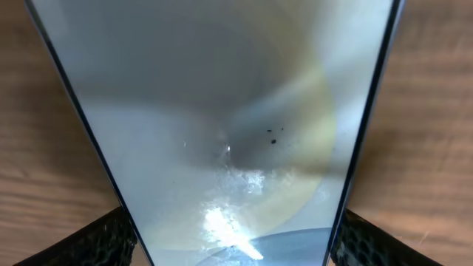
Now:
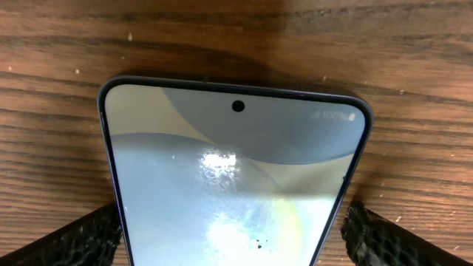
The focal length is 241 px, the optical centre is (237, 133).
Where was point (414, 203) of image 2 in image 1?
out of view
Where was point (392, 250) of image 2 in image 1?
on the gripper
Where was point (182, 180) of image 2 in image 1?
out of view
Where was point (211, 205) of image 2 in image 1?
out of view
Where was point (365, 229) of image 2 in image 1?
on the gripper
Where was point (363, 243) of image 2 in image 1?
on the gripper
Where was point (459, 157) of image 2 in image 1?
out of view
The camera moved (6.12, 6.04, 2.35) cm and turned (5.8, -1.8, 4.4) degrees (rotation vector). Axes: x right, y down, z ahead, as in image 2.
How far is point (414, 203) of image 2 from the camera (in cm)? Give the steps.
Same point in image 1: out of view, so can't triangulate
Estimated depth ≈ 9.3 cm
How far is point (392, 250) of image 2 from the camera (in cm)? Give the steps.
Same point in image 1: it moves with the camera, so can't triangulate
Estimated depth ≈ 7.2 cm
